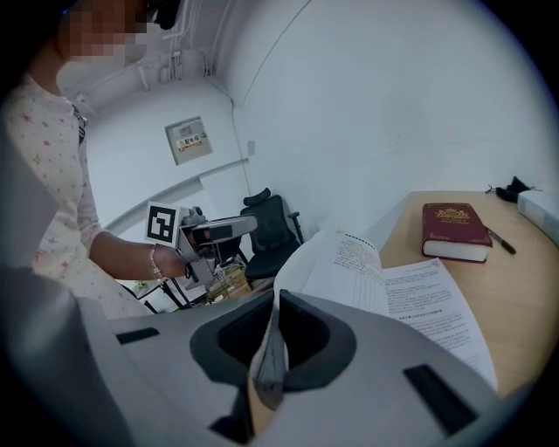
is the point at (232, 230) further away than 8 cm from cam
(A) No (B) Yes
B

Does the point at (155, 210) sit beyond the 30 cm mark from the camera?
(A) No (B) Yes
A

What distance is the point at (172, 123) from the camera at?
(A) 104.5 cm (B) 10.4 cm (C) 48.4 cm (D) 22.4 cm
A

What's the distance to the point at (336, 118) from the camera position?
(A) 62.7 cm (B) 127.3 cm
A

